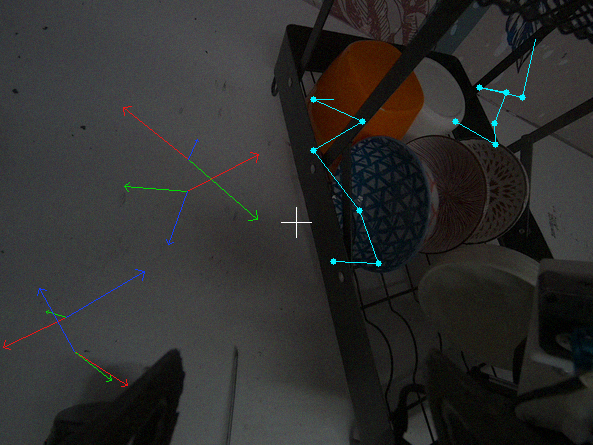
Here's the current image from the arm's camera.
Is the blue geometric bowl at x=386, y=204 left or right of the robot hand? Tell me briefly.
Right, that's it.

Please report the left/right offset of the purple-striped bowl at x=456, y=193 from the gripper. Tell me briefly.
Something like 16.3 centimetres right.

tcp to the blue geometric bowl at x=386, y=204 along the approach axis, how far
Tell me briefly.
14.4 centimetres from the fingertips.

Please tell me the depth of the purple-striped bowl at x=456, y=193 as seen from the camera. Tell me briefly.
I'd say 26.0 centimetres.

